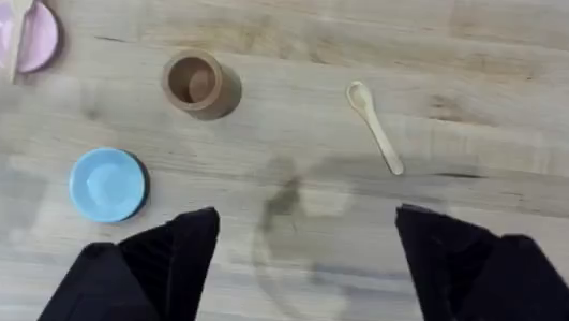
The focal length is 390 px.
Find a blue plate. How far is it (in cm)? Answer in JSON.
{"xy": [107, 184], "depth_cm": 41.8}
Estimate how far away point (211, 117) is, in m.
0.41
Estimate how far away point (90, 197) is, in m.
0.42
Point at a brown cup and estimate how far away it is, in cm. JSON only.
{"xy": [195, 81], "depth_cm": 40.9}
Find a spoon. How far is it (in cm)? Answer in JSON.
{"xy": [374, 126], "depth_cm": 42.4}
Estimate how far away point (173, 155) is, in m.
0.42
